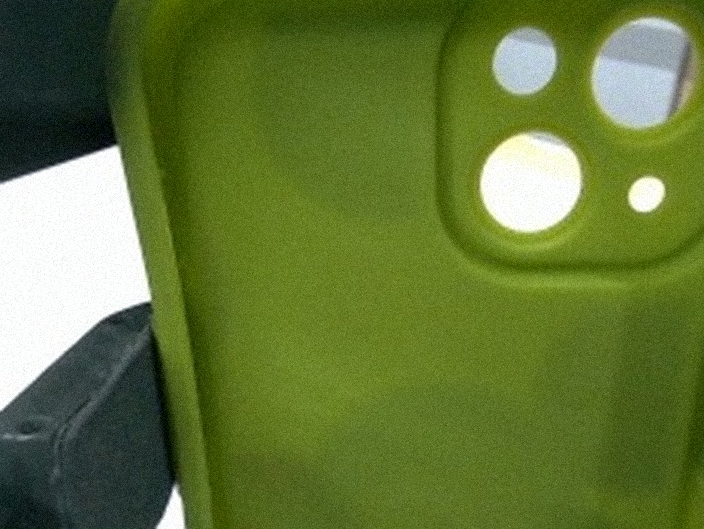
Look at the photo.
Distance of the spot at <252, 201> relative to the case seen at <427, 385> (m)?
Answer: 0.030 metres
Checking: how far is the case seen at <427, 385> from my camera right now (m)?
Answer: 0.080 metres
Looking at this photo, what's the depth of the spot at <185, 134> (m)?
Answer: 0.070 metres
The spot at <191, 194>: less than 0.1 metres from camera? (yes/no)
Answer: yes
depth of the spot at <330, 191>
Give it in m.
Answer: 0.074 metres
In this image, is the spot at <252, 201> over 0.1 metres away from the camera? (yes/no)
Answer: no
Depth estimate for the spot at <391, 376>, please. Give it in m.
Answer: 0.079 metres
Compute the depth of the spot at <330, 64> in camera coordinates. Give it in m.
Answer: 0.068 metres
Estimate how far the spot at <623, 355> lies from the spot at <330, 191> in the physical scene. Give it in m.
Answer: 0.041 metres
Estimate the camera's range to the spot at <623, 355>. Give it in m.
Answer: 0.079 metres
